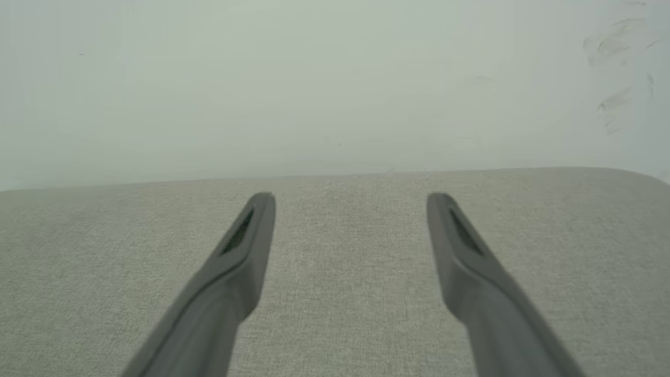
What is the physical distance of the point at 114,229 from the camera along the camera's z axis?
0.421 m

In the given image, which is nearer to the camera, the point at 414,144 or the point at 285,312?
the point at 285,312

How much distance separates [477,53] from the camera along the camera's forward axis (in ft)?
1.833

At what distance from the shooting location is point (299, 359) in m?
0.259

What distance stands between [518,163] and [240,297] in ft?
2.136

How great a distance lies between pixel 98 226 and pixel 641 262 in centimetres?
54.1

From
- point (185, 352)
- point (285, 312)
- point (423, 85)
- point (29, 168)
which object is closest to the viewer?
point (185, 352)

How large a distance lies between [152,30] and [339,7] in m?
0.297

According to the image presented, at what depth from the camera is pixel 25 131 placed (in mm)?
716

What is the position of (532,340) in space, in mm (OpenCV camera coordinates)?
(33, 26, 63)

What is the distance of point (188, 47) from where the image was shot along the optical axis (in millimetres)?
601

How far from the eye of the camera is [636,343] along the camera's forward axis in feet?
0.804

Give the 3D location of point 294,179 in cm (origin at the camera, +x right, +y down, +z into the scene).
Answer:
(-5.3, -1.3, 50.2)

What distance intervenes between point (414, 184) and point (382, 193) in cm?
4.4

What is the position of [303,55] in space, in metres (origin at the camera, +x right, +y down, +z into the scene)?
(-0.049, -0.208, 0.589)

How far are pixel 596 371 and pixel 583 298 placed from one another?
0.062 meters

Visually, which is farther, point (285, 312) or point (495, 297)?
point (285, 312)

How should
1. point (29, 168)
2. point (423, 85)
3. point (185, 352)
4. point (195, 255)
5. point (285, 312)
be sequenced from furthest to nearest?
point (29, 168), point (423, 85), point (195, 255), point (285, 312), point (185, 352)

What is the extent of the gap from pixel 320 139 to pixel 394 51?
7.47 inches

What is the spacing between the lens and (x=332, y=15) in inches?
21.86

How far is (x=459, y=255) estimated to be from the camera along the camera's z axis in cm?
8.1

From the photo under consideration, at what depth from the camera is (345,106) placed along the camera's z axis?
622mm

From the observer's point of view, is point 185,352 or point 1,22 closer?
point 185,352
